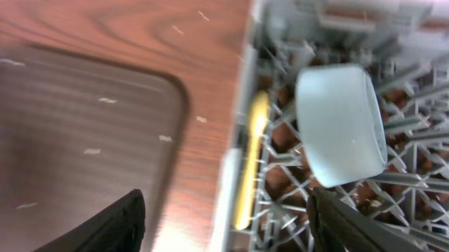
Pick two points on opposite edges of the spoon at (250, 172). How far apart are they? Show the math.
True size ≈ 15.9 cm
Edges: (242, 229), (262, 91)
Apparent size = √((262 - 242)² + (229 - 91)²) = 139 px
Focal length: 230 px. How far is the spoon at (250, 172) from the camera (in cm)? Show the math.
Distance from the camera = focal length · true size / apparent size = 230 · 15.9 / 139 = 26.3 cm
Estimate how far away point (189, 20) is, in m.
0.329
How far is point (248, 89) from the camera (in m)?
0.206
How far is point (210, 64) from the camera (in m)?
0.316
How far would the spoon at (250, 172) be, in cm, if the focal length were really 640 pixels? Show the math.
Distance from the camera = focal length · true size / apparent size = 640 · 15.9 / 139 = 73.2 cm
